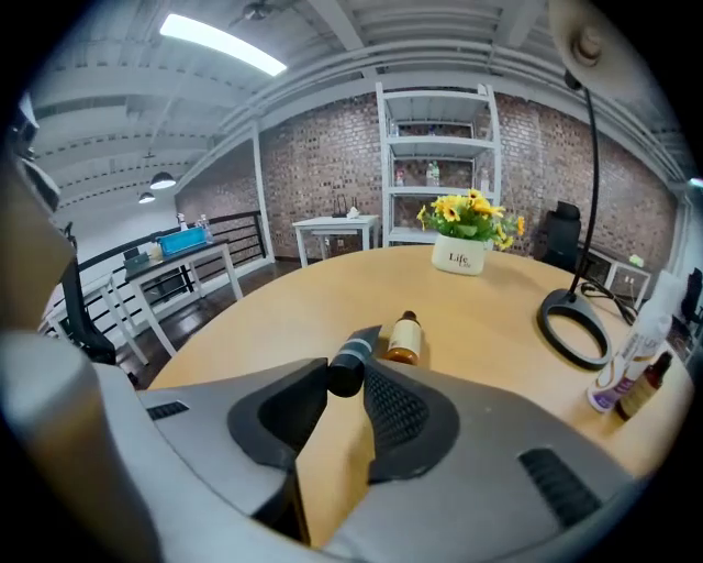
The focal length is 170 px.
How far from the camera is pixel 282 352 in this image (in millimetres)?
179

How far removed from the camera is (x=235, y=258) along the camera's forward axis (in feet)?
8.669

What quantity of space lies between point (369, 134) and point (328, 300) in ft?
7.547

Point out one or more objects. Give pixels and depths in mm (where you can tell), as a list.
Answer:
- dark bottle (349,364)
- little amber bottle (403,338): 153 mm

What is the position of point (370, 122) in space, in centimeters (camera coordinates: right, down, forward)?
(28.8, -189.6, 162.2)

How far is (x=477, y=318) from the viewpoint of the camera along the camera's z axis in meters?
0.201

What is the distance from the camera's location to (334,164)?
200.9 cm

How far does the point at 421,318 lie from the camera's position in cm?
22.0

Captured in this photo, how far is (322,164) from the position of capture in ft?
6.785

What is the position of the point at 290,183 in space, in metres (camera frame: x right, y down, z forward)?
(-0.910, -1.456, 2.365)

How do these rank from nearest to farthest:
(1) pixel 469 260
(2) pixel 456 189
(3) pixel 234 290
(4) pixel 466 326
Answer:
(4) pixel 466 326 → (1) pixel 469 260 → (2) pixel 456 189 → (3) pixel 234 290

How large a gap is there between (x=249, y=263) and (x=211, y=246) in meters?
1.935

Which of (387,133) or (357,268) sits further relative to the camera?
(387,133)

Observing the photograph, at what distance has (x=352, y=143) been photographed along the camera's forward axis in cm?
181.5

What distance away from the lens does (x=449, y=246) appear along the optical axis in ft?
1.083

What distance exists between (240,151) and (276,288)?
3.807m

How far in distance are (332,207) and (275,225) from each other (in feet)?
4.047

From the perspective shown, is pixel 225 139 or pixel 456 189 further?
pixel 225 139
